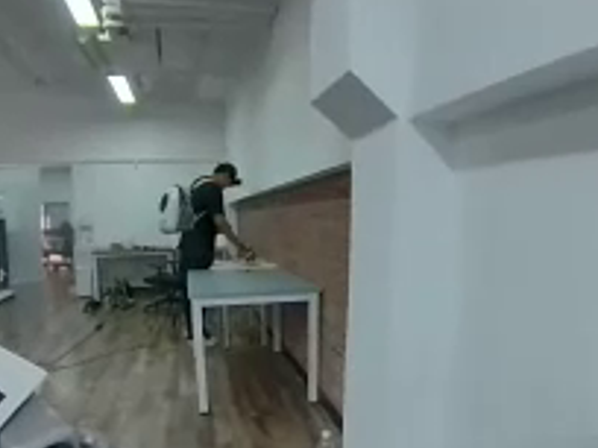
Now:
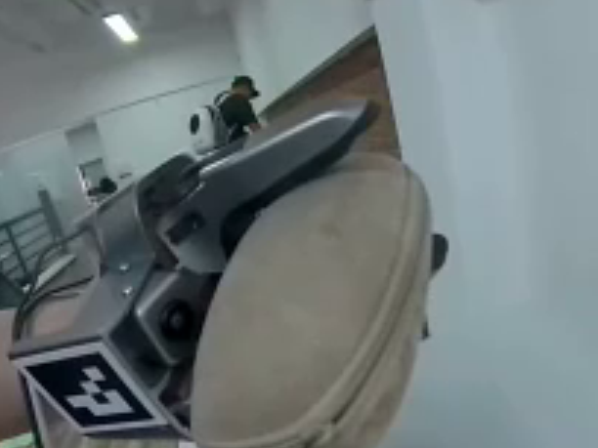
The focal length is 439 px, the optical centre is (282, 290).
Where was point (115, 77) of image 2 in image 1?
[103, 131]
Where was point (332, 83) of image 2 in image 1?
[301, 199]
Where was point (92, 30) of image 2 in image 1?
[94, 82]
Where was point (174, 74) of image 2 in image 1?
[159, 144]
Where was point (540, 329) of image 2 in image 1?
out of view
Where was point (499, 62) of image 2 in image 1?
[455, 228]
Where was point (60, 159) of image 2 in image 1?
[26, 192]
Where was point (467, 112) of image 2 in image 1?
[416, 268]
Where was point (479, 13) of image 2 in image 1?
[447, 178]
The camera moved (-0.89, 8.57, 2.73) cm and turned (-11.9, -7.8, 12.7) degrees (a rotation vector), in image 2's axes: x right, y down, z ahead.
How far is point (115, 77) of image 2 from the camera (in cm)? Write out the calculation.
Match in image 1: (103, 131)
Lens distortion: too large to triangulate
Depth ~ 544.9 cm
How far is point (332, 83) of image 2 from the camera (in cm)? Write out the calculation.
Match in image 1: (301, 199)
Lens distortion: too large to triangulate
Depth ~ 299.3 cm
